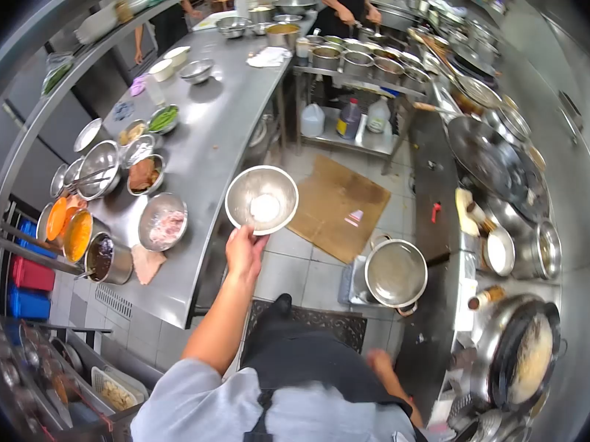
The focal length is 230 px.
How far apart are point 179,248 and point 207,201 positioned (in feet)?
0.531

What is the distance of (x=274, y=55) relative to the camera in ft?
2.911

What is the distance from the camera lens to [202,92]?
33.07 inches

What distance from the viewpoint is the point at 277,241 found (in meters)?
1.492

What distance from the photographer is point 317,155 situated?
5.586ft

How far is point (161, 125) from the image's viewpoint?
0.703 m

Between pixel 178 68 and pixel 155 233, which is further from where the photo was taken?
pixel 178 68

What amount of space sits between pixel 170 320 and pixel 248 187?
441 millimetres

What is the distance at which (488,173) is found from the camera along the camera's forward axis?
2.305 ft

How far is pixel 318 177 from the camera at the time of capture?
163.8cm

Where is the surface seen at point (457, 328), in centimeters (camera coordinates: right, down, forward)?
(52.7, 34.6, 53.3)

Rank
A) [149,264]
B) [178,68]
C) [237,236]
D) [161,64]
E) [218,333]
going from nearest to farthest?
[218,333] → [237,236] → [149,264] → [161,64] → [178,68]

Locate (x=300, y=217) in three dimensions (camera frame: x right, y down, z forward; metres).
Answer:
(0.035, -0.026, 1.544)

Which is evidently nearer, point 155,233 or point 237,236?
point 237,236

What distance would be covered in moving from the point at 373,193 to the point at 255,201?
1208 millimetres

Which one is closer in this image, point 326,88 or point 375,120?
point 375,120

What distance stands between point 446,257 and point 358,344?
0.817 metres

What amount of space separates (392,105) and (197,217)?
1.467 meters

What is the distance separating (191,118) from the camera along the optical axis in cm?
78.3

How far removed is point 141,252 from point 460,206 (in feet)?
3.602

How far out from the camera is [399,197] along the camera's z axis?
1.555 m

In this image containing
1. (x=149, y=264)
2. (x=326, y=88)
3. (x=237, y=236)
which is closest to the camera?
(x=237, y=236)

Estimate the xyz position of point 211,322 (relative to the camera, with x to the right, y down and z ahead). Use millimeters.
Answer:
(-156, 187, 369)
